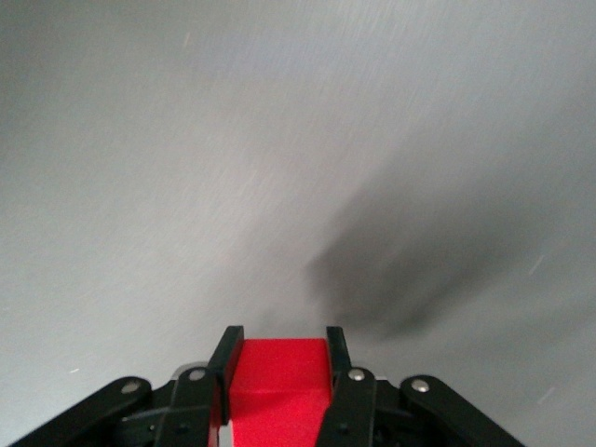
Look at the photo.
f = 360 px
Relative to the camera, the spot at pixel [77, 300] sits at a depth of two hundred twenty-two millimetres.
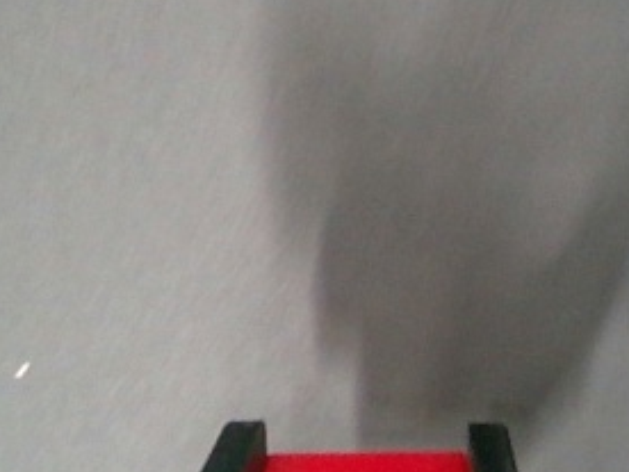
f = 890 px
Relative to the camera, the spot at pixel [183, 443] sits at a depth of one hundred ninety-six millimetres.
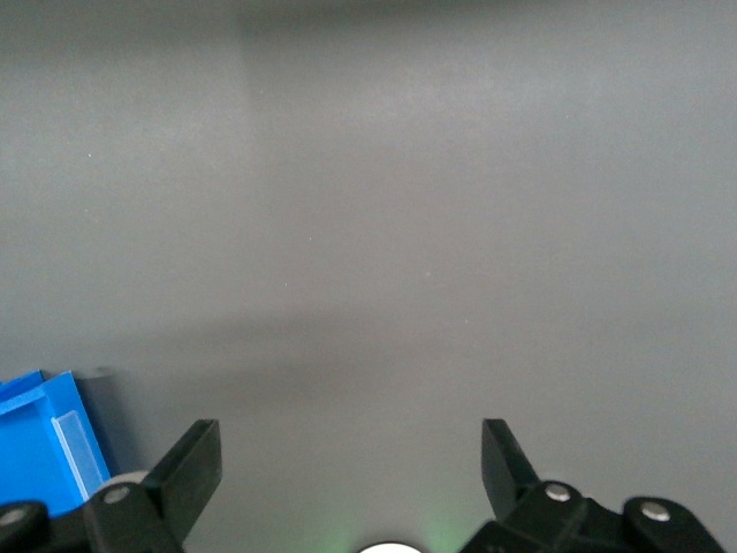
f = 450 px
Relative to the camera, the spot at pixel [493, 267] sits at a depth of five hundred ninety-four millimetres.
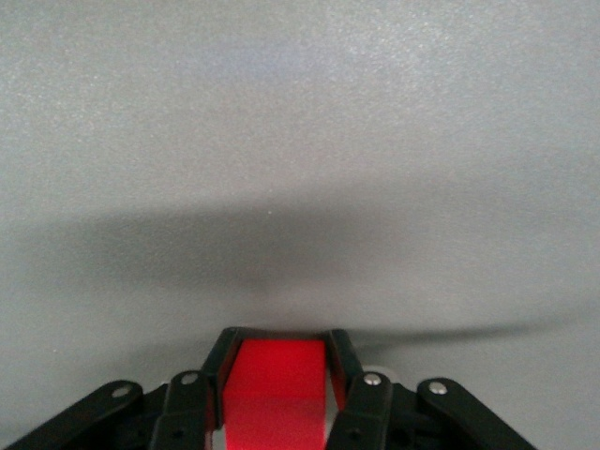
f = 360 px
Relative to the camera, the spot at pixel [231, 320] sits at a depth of one hundred fifty-two millimetres.
